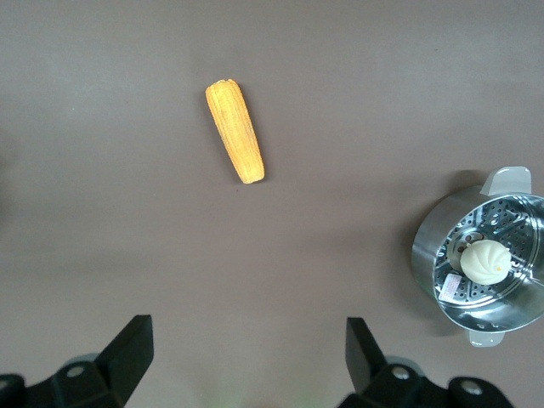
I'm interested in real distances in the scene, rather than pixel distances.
distance the spot at pixel (435, 122) and the spot at pixel (150, 379)
69.0 cm
Estimate depth: the spot at pixel (402, 175).
54.7 cm
Distance between the spot at pixel (405, 155) and the spot at pixel (402, 175) please
3.3 cm
For my depth test, please say which of the spot at pixel (150, 379) and the spot at pixel (405, 155) is the farther object.
the spot at pixel (150, 379)
